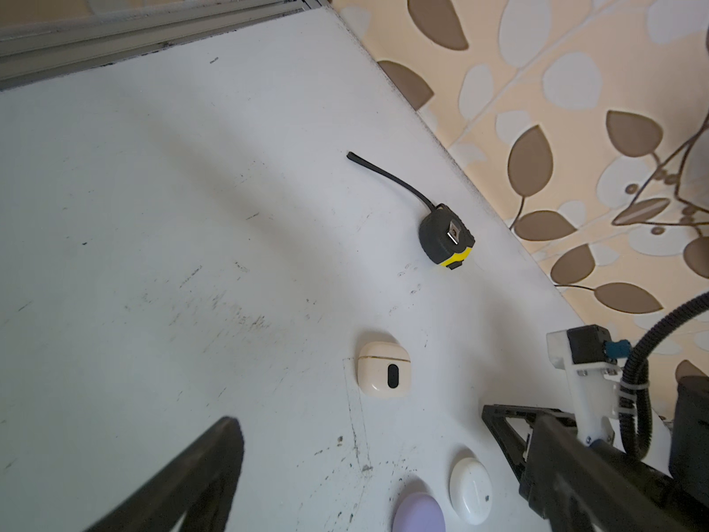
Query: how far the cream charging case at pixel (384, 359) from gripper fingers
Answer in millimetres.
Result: 170 mm
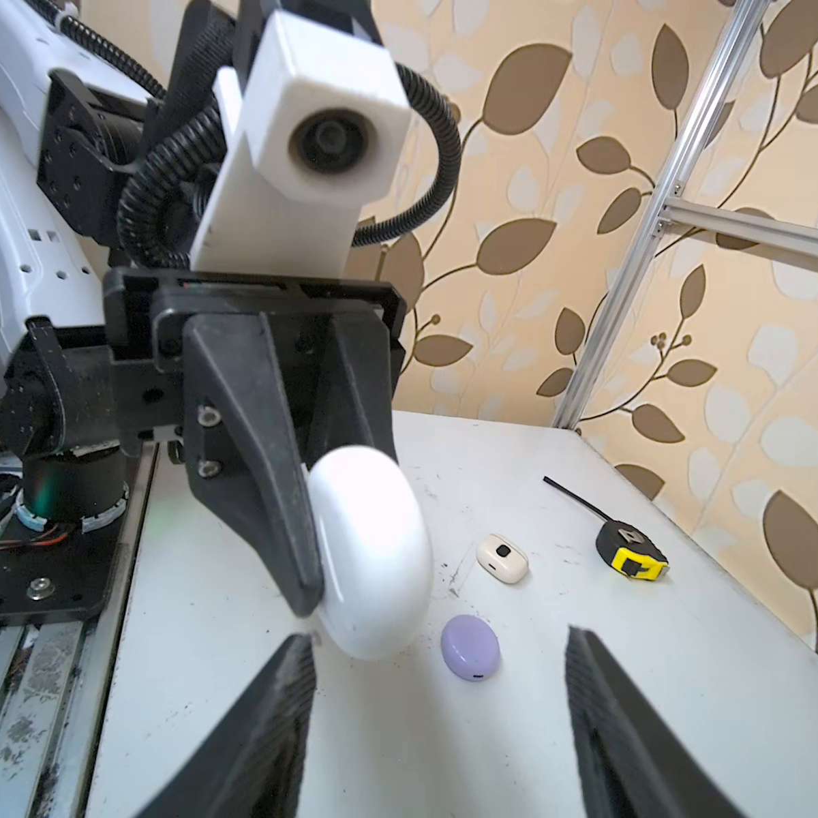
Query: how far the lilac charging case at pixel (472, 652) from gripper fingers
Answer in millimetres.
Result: 315 mm
